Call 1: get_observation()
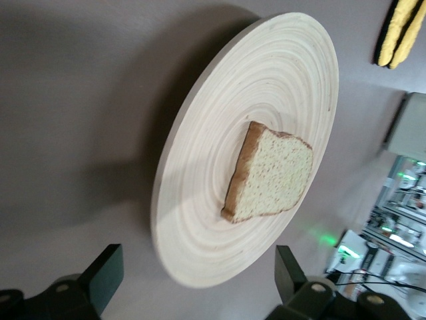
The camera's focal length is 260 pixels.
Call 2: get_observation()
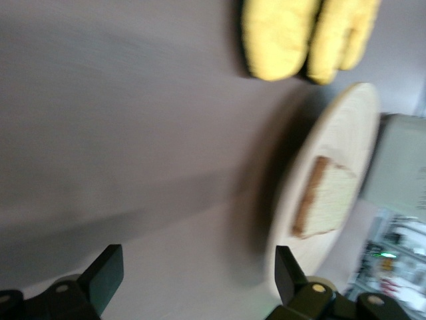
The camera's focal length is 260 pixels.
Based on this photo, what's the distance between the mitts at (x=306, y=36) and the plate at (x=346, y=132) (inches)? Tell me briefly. About 7.5 inches, straight-line.
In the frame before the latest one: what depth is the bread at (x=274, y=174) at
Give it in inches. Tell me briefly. It's about 12.8 inches away.
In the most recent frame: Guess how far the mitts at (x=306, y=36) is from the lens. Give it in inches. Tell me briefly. It's roughly 9.0 inches from the lens.
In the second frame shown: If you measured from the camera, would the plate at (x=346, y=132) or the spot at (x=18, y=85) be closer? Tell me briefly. The spot at (x=18, y=85) is closest.
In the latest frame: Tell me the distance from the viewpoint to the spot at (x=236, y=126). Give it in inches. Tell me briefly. 8.8 inches, roughly.
